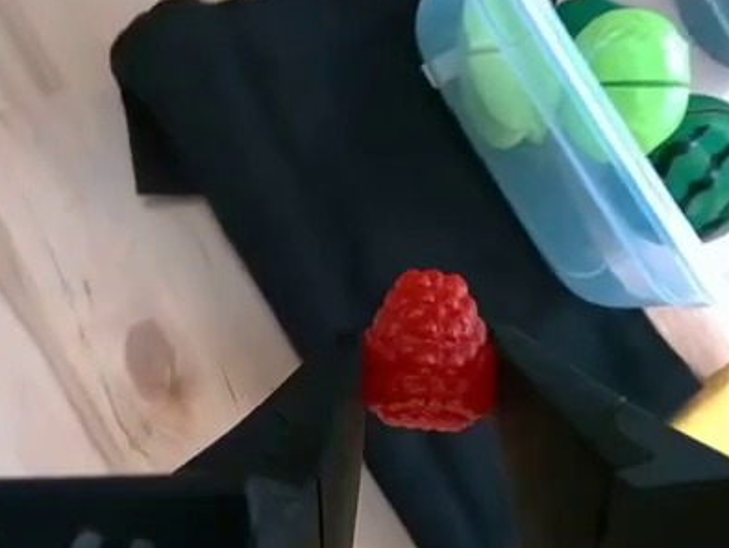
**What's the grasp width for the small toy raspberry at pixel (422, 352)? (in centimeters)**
2.1 centimeters

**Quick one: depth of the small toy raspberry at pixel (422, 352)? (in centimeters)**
9.6 centimeters

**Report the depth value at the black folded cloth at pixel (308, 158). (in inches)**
8.9 inches

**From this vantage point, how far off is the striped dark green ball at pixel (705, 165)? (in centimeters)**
22.3 centimeters

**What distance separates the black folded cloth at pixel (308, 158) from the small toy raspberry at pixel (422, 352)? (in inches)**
5.7 inches

